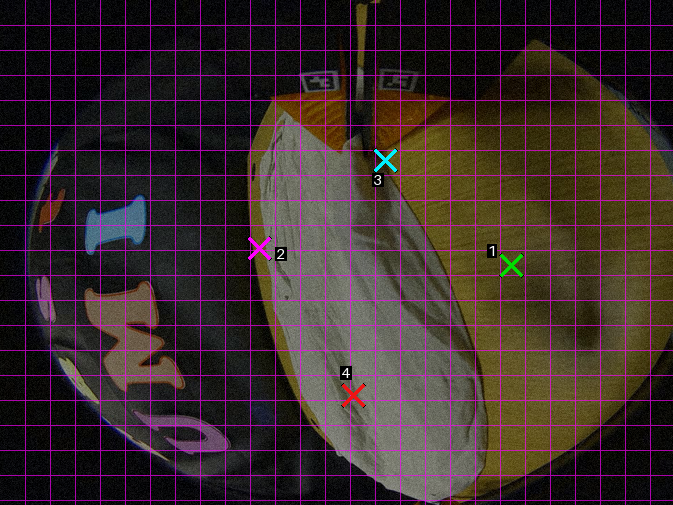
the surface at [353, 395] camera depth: 0.177 m
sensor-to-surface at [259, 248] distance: 0.544 m
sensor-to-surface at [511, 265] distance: 0.065 m
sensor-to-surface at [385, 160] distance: 0.118 m
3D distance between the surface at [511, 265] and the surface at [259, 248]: 0.545 m
